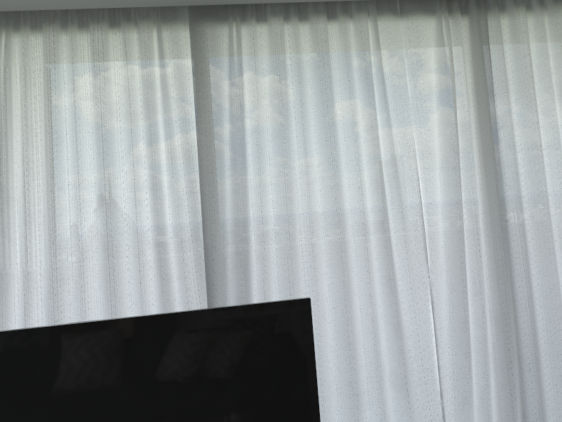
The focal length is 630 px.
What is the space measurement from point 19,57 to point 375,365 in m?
2.28

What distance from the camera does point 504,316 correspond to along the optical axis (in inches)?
127

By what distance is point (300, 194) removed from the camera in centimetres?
317

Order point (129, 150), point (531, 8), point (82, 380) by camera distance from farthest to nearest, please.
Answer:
point (531, 8) → point (129, 150) → point (82, 380)

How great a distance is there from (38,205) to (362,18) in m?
1.83

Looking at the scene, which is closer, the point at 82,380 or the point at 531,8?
the point at 82,380

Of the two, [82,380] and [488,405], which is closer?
[82,380]

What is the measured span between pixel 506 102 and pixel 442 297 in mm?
1075

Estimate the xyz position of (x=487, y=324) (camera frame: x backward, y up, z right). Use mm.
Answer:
(-3267, -577, 1057)

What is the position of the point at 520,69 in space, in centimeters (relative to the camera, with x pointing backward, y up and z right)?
(-325, 75, 128)

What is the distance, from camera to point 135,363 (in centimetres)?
176

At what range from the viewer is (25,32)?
9.91 ft

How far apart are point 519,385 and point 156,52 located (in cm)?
249

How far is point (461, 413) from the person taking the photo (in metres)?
3.22

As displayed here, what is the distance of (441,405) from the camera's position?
3213 mm

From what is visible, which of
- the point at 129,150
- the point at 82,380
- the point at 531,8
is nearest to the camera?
the point at 82,380

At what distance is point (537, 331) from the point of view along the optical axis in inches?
130

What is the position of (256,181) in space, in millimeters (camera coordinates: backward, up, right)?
(-3127, 147, -123)

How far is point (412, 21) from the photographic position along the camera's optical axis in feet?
10.5

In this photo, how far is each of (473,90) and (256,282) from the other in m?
1.52

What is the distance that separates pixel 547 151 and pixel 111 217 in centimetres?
227

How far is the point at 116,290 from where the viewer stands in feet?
9.99
